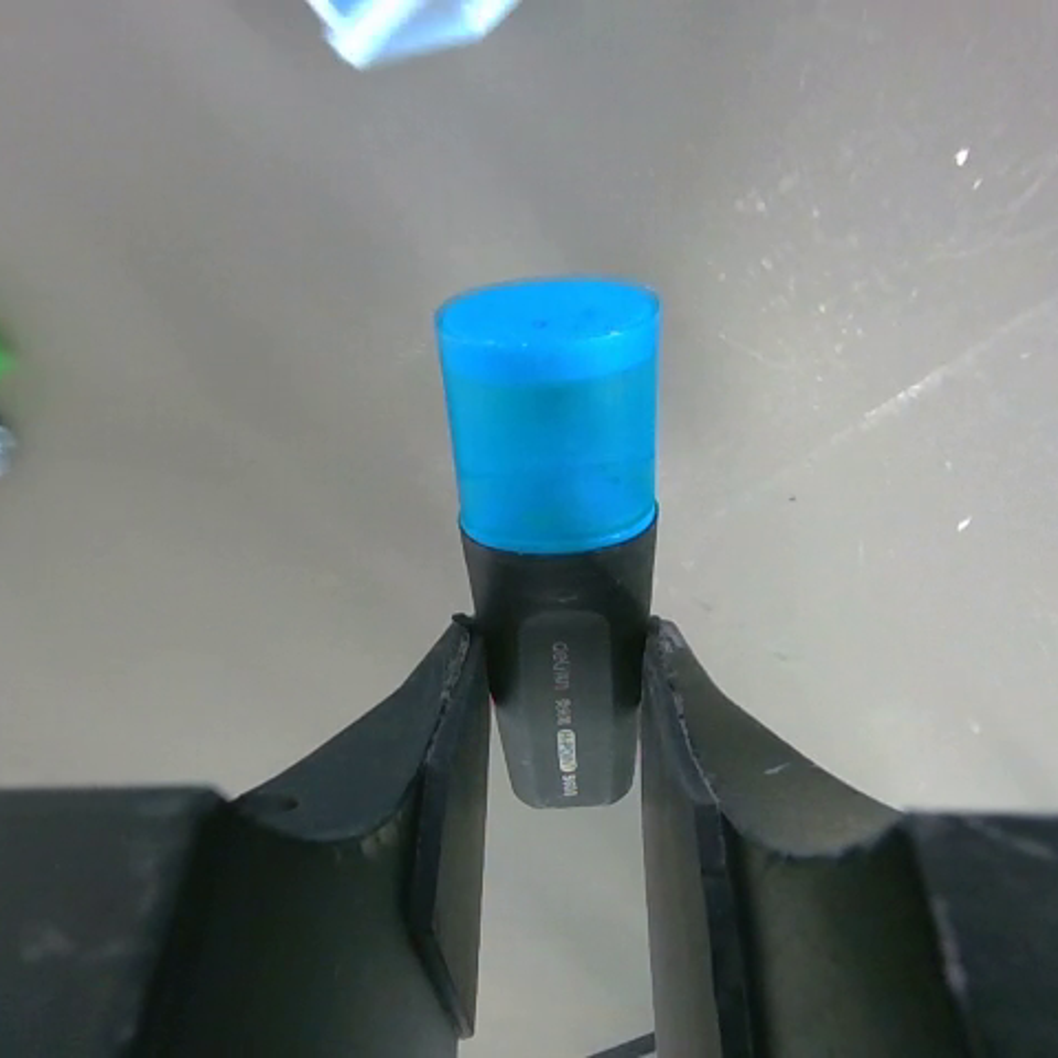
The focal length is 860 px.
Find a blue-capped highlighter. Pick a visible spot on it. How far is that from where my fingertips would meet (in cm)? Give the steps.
Where the fingertips would meet: pixel (565, 641), depth ≈ 14.9 cm
Blue-capped highlighter: pixel (545, 358), depth ≈ 10.0 cm
Ahead = object depth - fingertip depth = 10.0 - 14.9 = -4.9 cm
Right of the fingertips ≈ -0.3 cm
Down from the fingertips ≈ -3.9 cm
Total distance = √(ahead² + right² + down²) = √((-4.9)² + (-0.3)² + (-3.9)²) = 6.3 cm
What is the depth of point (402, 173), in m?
0.198
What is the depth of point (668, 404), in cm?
22.0
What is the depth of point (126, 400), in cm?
23.4
